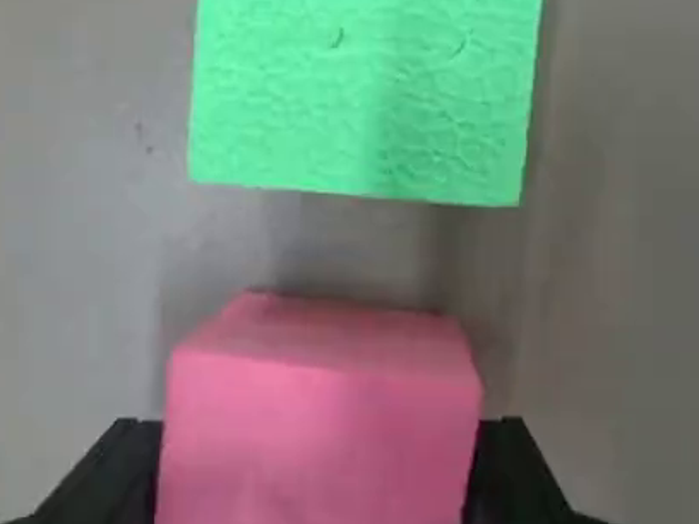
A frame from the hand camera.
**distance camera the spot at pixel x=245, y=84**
The spot at pixel x=245, y=84 sits 11.4 cm from the camera.

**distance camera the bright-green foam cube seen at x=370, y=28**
The bright-green foam cube seen at x=370, y=28 sits 11.3 cm from the camera.

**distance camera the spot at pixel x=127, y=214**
The spot at pixel x=127, y=214 sits 18.2 cm from the camera.

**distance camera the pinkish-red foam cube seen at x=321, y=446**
The pinkish-red foam cube seen at x=321, y=446 sits 12.4 cm from the camera.

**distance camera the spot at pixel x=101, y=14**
The spot at pixel x=101, y=14 sits 17.4 cm from the camera.

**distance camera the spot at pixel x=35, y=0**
The spot at pixel x=35, y=0 sits 17.5 cm from the camera.

